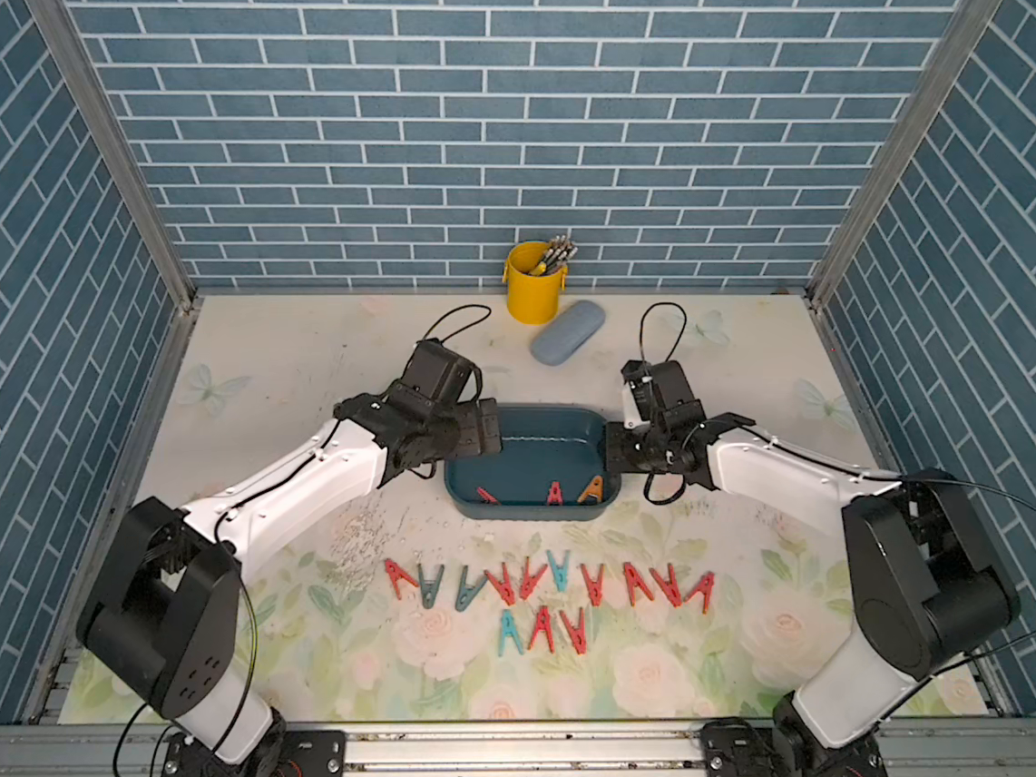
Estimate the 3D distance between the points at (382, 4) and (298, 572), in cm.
75.9
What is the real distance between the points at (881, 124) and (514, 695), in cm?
97.1
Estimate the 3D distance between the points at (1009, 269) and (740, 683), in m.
0.611
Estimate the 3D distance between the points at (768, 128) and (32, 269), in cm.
104.8
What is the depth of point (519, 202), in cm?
111.9
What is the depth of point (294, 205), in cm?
112.5
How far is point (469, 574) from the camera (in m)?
0.900
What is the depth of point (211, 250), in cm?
120.0
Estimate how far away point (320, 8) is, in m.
0.874
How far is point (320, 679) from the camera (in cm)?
81.3
